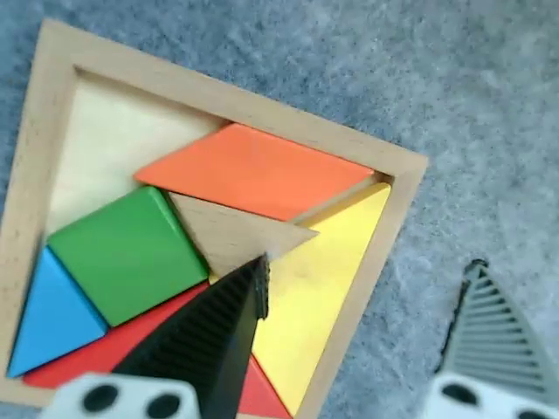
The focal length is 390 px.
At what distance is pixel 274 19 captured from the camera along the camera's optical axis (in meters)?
0.12

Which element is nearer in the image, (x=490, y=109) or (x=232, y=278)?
(x=232, y=278)

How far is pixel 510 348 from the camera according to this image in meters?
0.08

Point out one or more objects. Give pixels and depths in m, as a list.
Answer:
- green square [127,253]: 0.122 m
- yellow triangle [319,289]: 0.137 m
- square wooden tray [263,104]: 0.116 m
- orange parallelogram [254,170]: 0.122 m
- blue triangle [52,309]: 0.122 m

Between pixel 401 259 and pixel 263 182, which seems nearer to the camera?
pixel 263 182

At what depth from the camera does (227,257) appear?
0.13 m

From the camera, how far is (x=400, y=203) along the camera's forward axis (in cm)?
13.5

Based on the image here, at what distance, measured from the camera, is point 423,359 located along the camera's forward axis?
168 millimetres

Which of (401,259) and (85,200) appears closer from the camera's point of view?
(85,200)

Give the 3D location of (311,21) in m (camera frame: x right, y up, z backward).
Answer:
(0.010, 0.057, -0.121)

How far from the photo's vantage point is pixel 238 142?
0.389 ft

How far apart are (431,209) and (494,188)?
26 millimetres

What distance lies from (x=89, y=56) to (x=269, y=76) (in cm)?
5.1

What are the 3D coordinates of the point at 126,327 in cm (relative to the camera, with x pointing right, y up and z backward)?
(-5.0, -3.9, -13.0)

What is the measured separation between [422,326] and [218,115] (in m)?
0.12

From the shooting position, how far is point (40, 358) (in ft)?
0.41

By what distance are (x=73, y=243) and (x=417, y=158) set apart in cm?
11.1

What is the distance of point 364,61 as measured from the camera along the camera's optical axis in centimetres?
12.8
